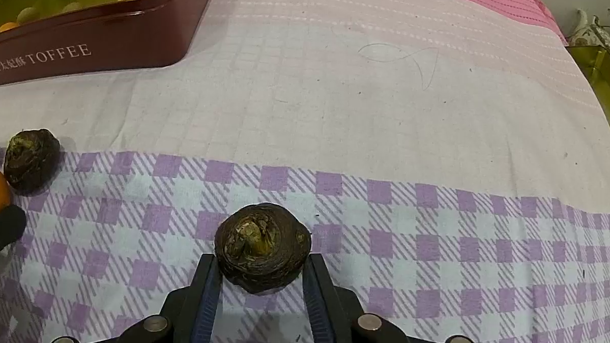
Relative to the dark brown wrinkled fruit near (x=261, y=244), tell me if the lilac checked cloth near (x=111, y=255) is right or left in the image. Left
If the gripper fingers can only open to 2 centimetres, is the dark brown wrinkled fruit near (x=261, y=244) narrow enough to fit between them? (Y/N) N
